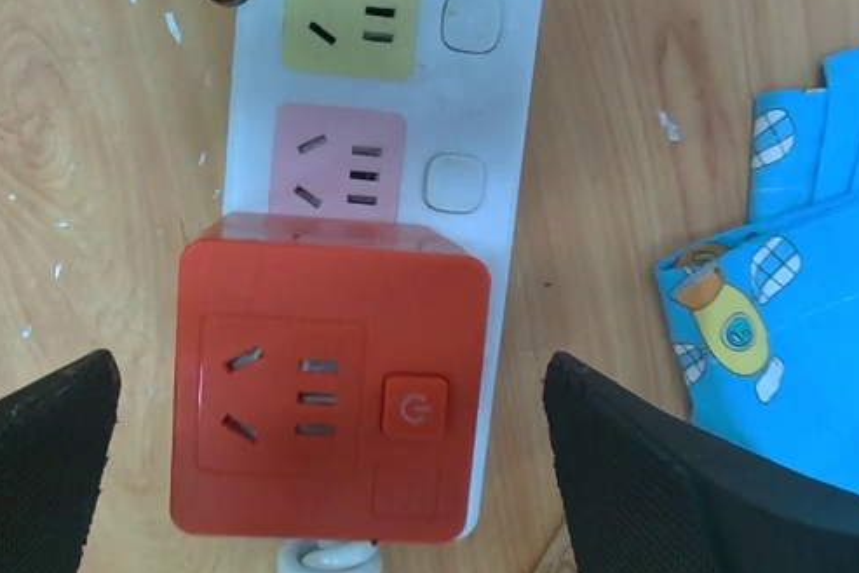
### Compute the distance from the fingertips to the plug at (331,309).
1.5 centimeters

